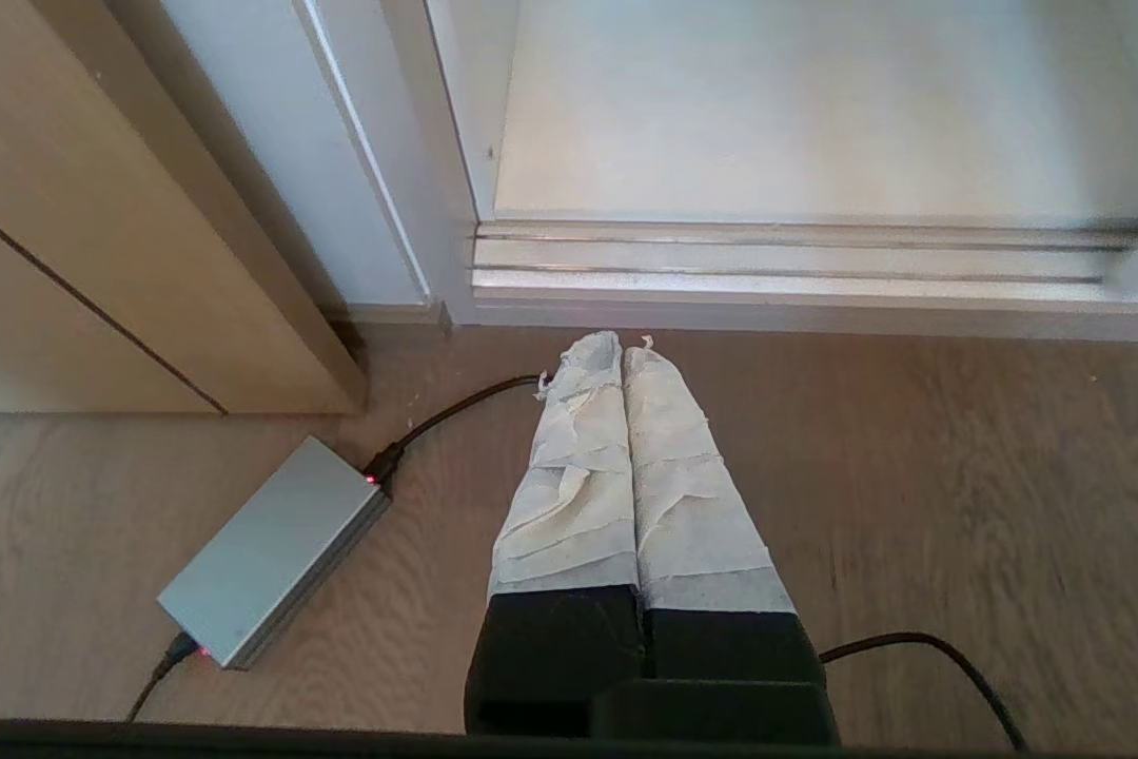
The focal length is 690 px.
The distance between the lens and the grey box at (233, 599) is 64.9 cm.
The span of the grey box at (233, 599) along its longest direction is 21.2 cm.
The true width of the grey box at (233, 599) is 11.0 cm.
